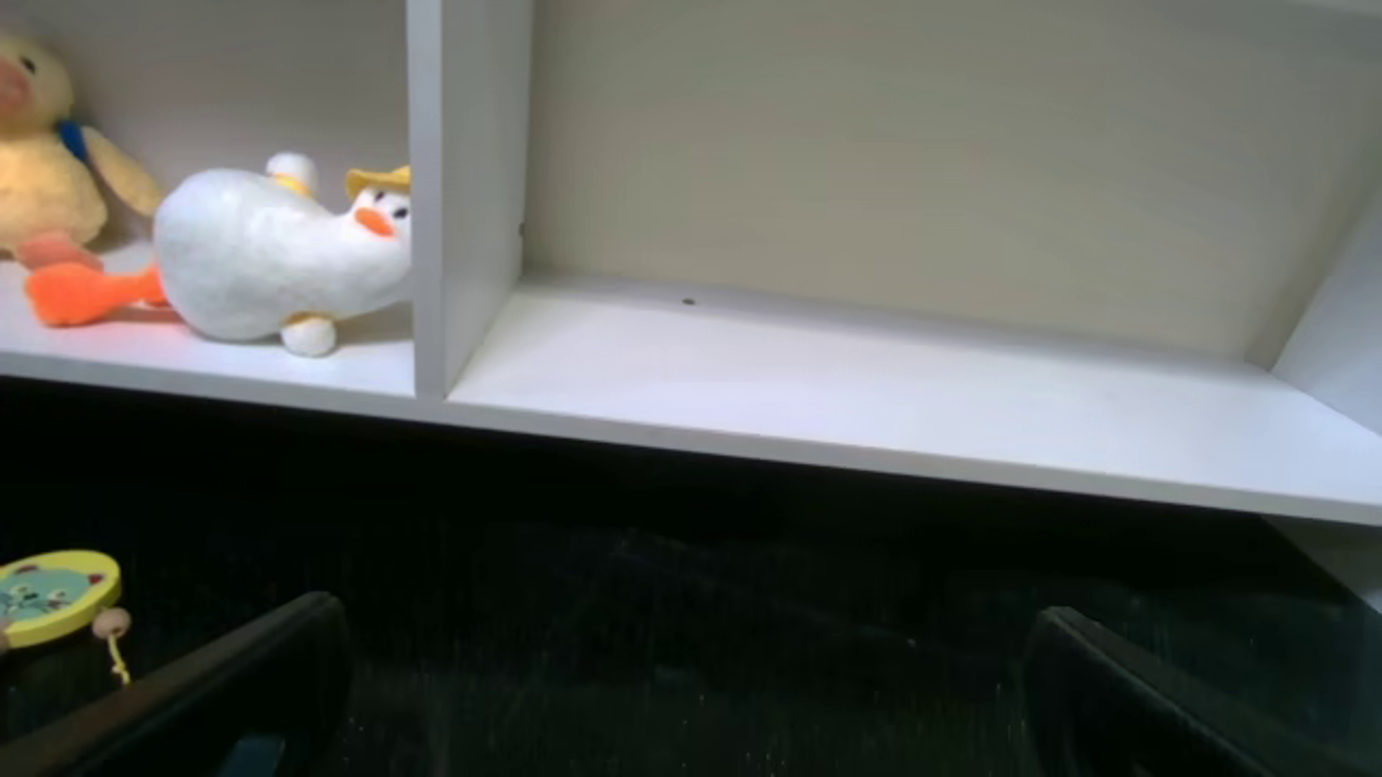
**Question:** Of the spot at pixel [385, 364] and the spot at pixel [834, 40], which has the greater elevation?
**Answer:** the spot at pixel [834, 40]

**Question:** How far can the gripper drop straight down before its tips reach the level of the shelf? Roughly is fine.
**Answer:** 3 inches

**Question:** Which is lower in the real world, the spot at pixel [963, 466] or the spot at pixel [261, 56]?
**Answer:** the spot at pixel [963, 466]

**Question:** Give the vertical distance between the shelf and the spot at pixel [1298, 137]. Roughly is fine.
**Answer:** 6 inches

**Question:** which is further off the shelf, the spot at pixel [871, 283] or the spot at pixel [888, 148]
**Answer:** the spot at pixel [888, 148]

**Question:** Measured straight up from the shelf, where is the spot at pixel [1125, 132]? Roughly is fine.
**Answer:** 5 inches

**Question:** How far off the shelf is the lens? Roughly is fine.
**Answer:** 6 inches

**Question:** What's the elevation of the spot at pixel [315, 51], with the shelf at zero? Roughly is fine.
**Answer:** 4 inches

